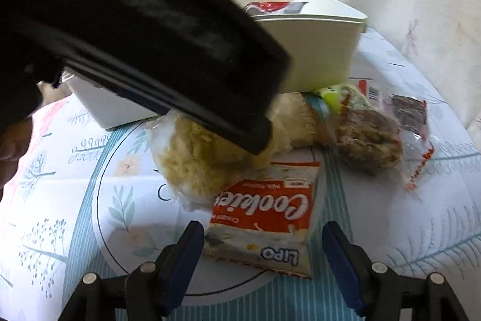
Operator: Tell me the distance between the cookie packet near column 267, row 225 and the tablecloth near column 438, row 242.
Robot: 129mm.
Operator: Hey, how wide's the cookie packet?
Robot: 67mm.
Operator: i need the depth for the tablecloth
Robot: 113mm.
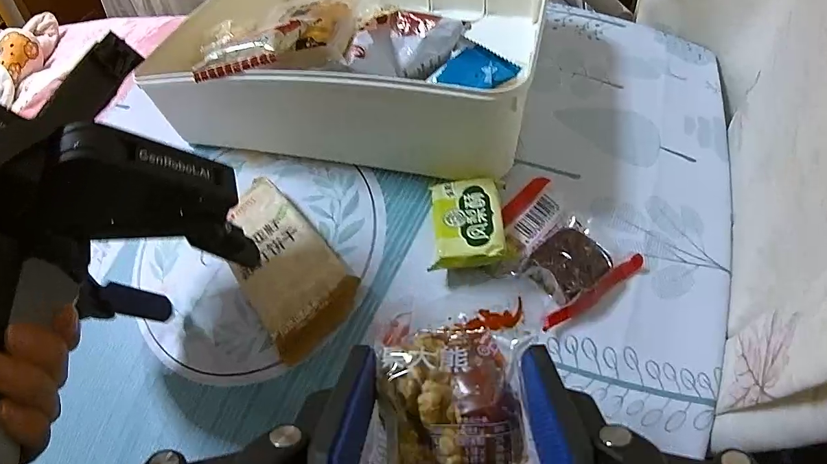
Operator: Tell me the distance between the dark red-trimmed packet near column 567, row 262 and the white bin near column 344, row 111.
Robot: 154mm.
Operator: Hey, how wide's the green packet near column 468, row 224?
Robot: 40mm.
Operator: i need the depth for the green packet near column 468, row 224
Robot: 240mm.
